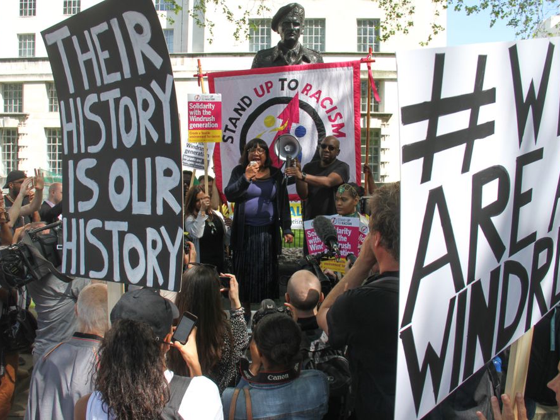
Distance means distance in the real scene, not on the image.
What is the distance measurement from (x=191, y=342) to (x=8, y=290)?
6.16 ft

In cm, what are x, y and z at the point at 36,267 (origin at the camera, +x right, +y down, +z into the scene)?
(-150, 36, 307)

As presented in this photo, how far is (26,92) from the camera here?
27.7m

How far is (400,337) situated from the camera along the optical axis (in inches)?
54.1

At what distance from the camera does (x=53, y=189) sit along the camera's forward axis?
5.10m

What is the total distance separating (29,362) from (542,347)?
422 cm

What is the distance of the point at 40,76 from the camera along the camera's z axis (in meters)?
27.6

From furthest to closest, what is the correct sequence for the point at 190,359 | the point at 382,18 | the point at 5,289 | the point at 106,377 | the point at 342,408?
1. the point at 382,18
2. the point at 5,289
3. the point at 342,408
4. the point at 190,359
5. the point at 106,377

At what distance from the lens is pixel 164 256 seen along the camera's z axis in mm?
2076

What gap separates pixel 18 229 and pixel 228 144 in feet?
8.85

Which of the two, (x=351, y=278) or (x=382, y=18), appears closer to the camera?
(x=351, y=278)

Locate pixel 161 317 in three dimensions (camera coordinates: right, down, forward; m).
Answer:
(-0.46, 0.41, 1.93)

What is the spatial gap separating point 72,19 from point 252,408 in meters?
1.92

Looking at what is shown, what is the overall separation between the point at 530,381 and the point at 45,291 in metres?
3.10

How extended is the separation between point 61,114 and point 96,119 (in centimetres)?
28

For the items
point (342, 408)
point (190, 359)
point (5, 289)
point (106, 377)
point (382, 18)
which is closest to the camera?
point (106, 377)

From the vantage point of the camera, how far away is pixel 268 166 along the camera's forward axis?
4979 mm

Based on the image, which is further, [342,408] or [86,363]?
[342,408]

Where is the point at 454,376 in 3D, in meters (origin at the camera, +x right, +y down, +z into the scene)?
(0.53, 0.51, 1.55)

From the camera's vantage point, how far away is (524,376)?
5.79ft

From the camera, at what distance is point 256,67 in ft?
21.5

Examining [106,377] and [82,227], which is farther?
[82,227]

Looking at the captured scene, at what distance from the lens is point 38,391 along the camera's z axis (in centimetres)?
211
